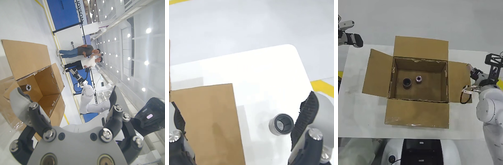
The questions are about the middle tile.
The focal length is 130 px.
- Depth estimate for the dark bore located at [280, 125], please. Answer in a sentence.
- The distance between the lens and the dark bore located at [280, 125] is 31.0 cm.
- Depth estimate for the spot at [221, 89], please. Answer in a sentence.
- The distance between the lens and the spot at [221, 89] is 23.8 cm.
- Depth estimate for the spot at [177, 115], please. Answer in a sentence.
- The distance between the lens and the spot at [177, 115] is 9.7 cm.
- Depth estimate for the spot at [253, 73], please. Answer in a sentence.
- The distance between the lens and the spot at [253, 73] is 43.5 cm.
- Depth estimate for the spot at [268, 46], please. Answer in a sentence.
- The distance between the lens and the spot at [268, 46] is 124.4 cm.
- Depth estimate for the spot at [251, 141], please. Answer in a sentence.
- The distance between the lens and the spot at [251, 141] is 34.6 cm.
